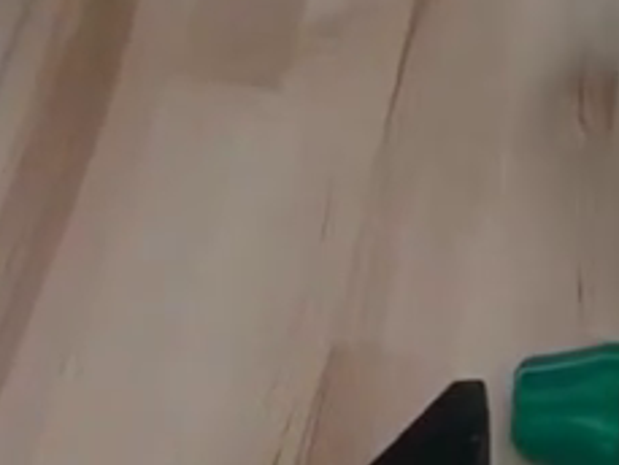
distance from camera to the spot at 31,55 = 40.1 centimeters.
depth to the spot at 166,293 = 34.2 centimeters.
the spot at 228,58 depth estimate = 39.1 centimeters.
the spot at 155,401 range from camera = 32.2 centimeters.
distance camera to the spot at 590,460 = 26.2 centimeters.
